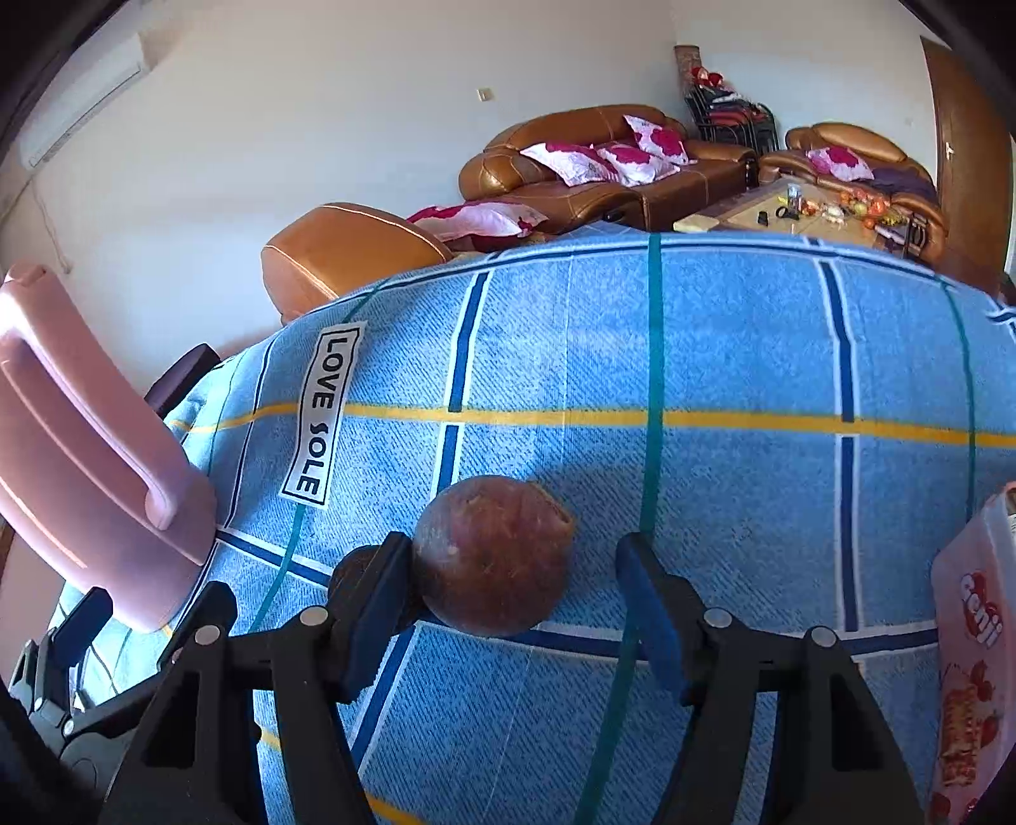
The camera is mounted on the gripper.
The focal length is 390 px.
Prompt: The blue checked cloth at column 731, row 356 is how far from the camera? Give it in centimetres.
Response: 12.5 centimetres

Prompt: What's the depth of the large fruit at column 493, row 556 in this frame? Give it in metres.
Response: 0.098 metres

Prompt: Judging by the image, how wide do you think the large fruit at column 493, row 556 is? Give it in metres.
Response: 0.046 metres

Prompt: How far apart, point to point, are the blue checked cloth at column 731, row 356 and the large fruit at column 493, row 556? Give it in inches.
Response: 4.2 inches

